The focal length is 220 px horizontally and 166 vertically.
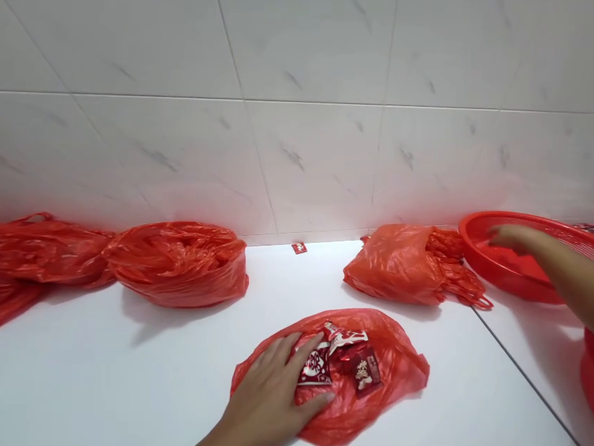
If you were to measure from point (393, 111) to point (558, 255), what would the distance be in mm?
428

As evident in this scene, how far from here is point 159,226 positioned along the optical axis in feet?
1.916

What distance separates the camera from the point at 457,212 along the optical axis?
0.569 metres

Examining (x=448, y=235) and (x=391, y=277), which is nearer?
(x=391, y=277)

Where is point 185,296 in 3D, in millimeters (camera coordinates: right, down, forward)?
(-180, 165, 461)

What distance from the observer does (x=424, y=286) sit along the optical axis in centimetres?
34.1

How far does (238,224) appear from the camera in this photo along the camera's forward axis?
2.118 feet

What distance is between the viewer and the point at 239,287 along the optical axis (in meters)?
0.524

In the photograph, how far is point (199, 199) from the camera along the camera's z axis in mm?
580

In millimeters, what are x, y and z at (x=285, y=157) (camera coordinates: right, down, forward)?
(-21, -183, 478)

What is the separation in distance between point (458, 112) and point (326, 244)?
0.550m

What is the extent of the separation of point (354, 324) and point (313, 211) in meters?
0.345

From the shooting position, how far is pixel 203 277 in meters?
0.430

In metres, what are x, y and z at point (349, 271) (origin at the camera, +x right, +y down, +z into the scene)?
(0.107, 0.130, 0.447)

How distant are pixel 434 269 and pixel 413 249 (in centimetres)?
6.9

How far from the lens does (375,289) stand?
42.2cm

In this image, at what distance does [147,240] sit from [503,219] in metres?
0.906

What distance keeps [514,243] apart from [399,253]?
240mm

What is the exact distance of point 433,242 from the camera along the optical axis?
1.468ft
